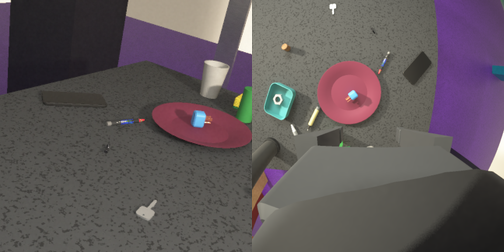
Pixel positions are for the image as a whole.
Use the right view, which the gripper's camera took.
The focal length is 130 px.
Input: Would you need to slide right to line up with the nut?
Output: nope
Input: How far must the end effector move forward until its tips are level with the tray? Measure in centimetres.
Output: 28.4 cm
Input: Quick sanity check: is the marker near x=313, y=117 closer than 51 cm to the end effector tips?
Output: yep
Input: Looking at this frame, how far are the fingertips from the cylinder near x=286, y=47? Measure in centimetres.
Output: 44.5 cm
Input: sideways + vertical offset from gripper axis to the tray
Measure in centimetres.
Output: left 34.0 cm; up 2.5 cm
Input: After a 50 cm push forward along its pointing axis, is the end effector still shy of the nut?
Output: nope
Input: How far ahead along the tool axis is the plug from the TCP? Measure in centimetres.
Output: 28.9 cm
